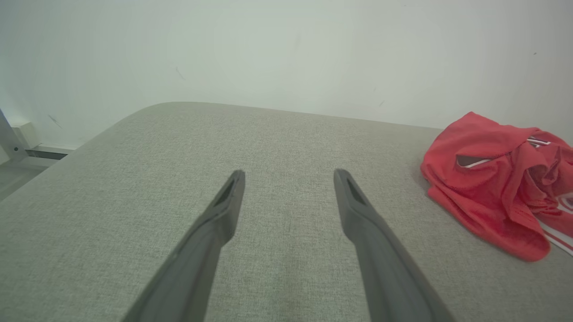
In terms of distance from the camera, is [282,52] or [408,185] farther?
[282,52]

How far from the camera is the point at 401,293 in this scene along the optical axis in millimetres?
56

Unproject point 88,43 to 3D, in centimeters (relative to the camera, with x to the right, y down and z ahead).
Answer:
(-53.7, -34.7, 55.2)

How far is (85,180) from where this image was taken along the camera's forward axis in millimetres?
245

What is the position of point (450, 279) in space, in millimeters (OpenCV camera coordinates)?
(146, 97, 186)

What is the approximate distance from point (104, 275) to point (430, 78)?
30.14 inches

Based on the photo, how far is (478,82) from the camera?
0.582 metres

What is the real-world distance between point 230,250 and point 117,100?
70.1cm

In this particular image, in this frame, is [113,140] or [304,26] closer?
[113,140]

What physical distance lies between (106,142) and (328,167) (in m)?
0.331

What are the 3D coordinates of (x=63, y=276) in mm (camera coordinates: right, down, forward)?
(-180, 86, 163)

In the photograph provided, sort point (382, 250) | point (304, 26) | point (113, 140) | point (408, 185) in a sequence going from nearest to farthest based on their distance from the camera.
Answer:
point (382, 250) → point (408, 185) → point (113, 140) → point (304, 26)

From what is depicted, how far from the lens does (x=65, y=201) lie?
21.8 centimetres

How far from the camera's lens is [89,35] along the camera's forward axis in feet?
1.781

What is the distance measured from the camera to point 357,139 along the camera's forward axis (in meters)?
0.364

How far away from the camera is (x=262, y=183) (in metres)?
0.254

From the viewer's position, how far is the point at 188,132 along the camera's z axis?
0.341 m

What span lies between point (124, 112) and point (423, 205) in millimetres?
806

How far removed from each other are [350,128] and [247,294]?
13.14 inches

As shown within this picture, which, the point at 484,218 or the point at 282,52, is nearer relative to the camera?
the point at 484,218

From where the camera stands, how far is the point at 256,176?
26.2cm

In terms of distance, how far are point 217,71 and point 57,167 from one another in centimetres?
43.5

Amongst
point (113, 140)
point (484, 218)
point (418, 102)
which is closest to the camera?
point (484, 218)
